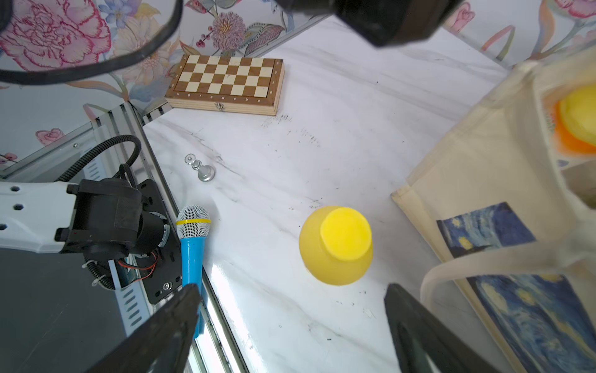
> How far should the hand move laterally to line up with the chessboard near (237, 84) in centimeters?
left by 11.8 cm
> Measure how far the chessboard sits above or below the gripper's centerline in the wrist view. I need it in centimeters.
up by 5.7 cm
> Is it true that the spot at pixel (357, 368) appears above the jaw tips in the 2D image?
no
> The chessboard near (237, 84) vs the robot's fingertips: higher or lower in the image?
higher
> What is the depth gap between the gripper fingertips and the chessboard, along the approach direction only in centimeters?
~41.4 cm
